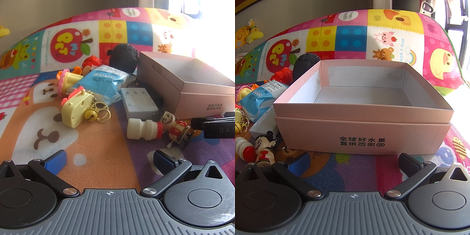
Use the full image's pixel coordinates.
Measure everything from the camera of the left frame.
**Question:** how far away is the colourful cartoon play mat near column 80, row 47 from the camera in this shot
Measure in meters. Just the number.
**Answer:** 0.388

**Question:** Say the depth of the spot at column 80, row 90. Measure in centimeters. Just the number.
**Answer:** 19.0

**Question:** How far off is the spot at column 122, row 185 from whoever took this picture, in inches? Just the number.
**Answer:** 4.9

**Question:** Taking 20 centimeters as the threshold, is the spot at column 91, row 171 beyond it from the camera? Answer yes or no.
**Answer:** no

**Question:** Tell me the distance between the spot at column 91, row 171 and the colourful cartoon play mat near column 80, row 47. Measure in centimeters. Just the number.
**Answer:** 39.5

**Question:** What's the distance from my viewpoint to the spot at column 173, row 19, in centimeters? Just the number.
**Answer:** 42.5

